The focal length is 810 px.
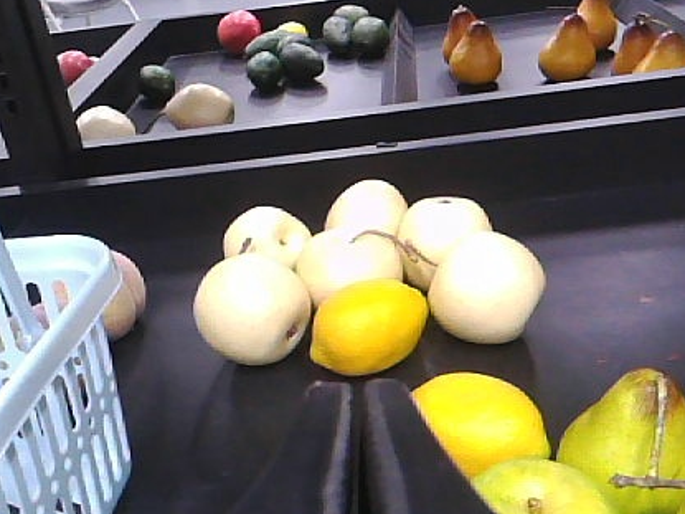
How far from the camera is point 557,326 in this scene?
610 mm

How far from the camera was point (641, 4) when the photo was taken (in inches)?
50.99

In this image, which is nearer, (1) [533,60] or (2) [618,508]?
(2) [618,508]

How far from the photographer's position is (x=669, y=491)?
398mm

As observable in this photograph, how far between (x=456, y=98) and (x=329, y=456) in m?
0.834

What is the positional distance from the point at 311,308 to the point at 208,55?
3.345 feet

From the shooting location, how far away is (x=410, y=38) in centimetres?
141.3

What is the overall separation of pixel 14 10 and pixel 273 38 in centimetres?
64.0

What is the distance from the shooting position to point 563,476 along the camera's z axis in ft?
1.262

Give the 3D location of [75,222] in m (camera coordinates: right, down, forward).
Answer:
(-0.269, -0.035, 0.826)

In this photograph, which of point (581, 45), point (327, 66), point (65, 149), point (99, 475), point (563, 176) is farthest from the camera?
point (327, 66)

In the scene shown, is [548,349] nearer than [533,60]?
Yes

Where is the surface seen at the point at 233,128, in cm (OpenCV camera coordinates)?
(-12.0, -14.2, 89.9)

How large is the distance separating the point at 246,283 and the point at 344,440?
49.6 cm

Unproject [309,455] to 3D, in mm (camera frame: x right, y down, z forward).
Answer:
(-4, 23, 94)

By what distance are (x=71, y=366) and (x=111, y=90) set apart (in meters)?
0.889

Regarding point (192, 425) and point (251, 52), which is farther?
point (251, 52)

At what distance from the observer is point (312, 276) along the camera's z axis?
0.625 metres

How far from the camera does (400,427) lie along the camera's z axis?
4.01 inches

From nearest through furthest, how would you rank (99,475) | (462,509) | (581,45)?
1. (462,509)
2. (99,475)
3. (581,45)

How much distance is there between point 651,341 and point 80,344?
0.386 m

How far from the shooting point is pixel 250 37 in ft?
4.806

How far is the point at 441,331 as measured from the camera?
2.039ft
